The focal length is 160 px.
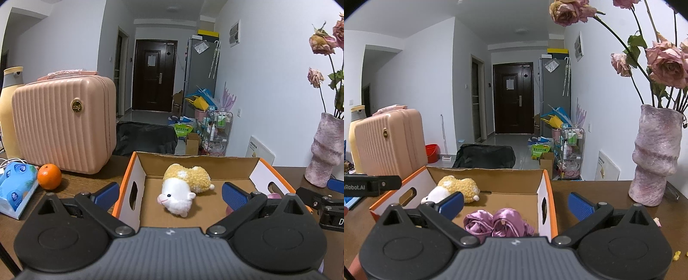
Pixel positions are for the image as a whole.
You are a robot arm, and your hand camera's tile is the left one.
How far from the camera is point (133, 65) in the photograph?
13.493ft

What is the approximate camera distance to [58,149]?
318mm

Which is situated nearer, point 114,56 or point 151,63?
point 114,56

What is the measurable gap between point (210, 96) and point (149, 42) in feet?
9.635

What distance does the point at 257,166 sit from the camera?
38.6cm

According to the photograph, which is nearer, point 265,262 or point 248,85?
point 265,262

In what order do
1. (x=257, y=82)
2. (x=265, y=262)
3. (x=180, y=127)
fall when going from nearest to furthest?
(x=265, y=262) < (x=257, y=82) < (x=180, y=127)

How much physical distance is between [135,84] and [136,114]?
0.919 metres

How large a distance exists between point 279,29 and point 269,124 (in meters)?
0.784

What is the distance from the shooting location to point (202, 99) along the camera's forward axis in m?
2.429

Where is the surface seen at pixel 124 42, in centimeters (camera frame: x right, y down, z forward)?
(-113.9, -248.9, 325.7)

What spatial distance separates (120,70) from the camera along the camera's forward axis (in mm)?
3478

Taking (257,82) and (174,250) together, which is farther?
(257,82)

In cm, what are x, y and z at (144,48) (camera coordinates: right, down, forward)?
(-74.7, -269.0, 393.0)

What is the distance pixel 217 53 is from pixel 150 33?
7.931 ft

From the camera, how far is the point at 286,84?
2.736 feet

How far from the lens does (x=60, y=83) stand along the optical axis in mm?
262

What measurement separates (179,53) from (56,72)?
14.316 feet

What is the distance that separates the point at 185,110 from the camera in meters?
2.886

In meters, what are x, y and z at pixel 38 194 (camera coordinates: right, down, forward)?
(-0.305, 0.115, 0.262)

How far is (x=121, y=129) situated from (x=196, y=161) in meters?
0.927

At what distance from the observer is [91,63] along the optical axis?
6.914 ft

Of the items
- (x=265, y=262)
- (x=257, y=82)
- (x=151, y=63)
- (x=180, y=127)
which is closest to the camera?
(x=265, y=262)
